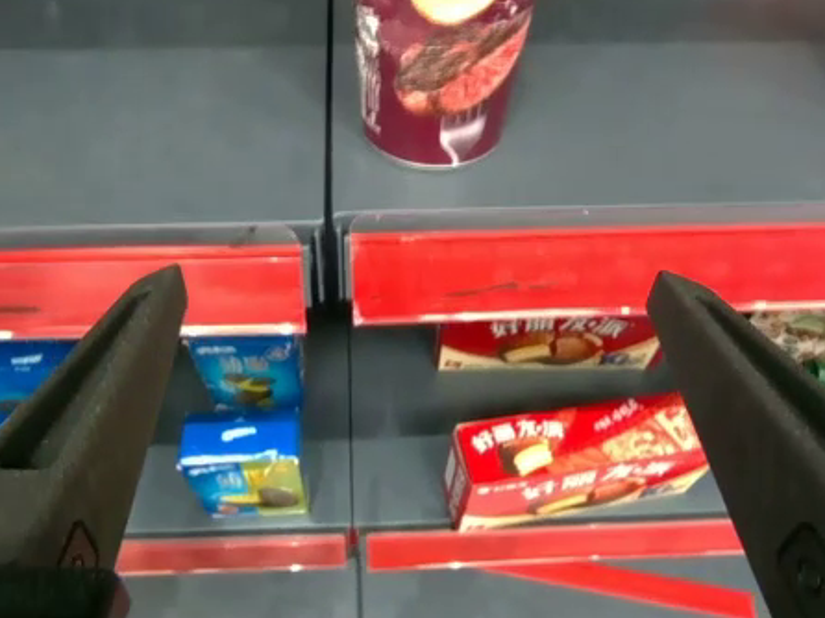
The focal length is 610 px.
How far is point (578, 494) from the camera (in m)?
0.543
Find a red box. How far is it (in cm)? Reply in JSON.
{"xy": [552, 463], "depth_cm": 50.3}
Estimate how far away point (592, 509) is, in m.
0.581
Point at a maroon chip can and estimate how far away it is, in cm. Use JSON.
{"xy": [441, 21], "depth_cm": 22.6}
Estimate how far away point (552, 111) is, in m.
0.298
